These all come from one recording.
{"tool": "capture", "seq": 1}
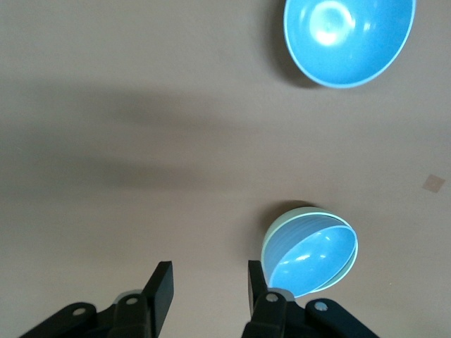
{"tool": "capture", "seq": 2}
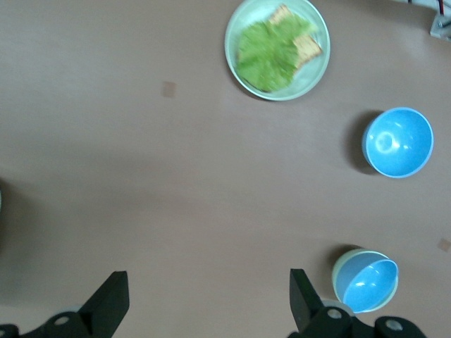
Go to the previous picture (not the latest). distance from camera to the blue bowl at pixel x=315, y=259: 39.4 centimeters
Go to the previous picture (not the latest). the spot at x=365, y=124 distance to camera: 37.1 centimeters
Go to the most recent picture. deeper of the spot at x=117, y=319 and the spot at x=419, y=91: The spot at x=419, y=91
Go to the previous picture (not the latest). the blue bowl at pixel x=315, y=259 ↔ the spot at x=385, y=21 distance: 31.2 centimeters
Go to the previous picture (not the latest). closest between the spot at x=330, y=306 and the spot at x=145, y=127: The spot at x=330, y=306
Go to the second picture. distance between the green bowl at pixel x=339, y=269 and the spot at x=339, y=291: 4.3 centimeters
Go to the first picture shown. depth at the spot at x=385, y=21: 30.1 centimeters
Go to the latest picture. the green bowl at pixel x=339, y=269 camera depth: 55.1 centimeters
